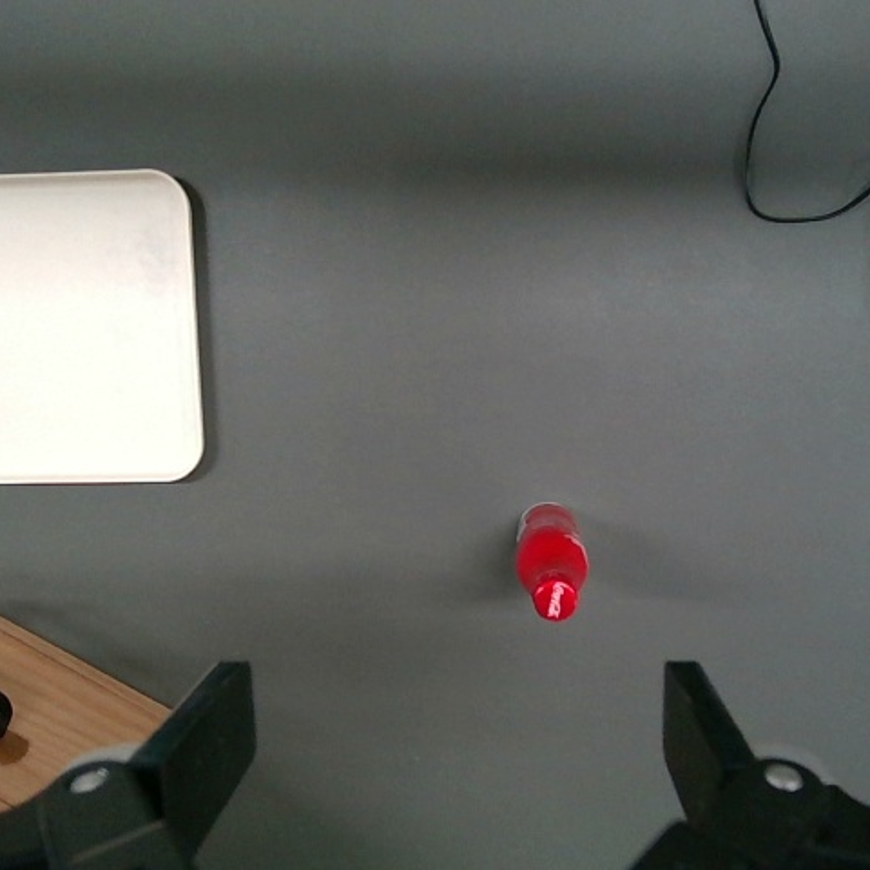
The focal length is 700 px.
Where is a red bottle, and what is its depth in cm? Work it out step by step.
Position in the image: (553, 568)
Endpoints: (515, 561), (588, 561)
Apparent size = 588 - 515 = 73 px
Physical size ~ 5.1 cm
Distance from the camera = focal length * physical size / apparent size = 700 * 5.1 / 73 = 48.9 cm
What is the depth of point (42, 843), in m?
0.089
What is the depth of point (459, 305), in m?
0.599
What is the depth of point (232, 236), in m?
0.600
